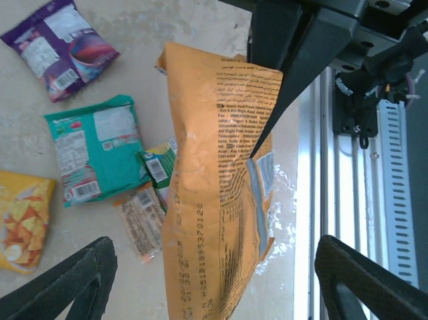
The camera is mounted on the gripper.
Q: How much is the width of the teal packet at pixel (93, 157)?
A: ~12.5 cm
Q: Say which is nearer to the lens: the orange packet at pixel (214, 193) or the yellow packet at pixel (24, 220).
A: the orange packet
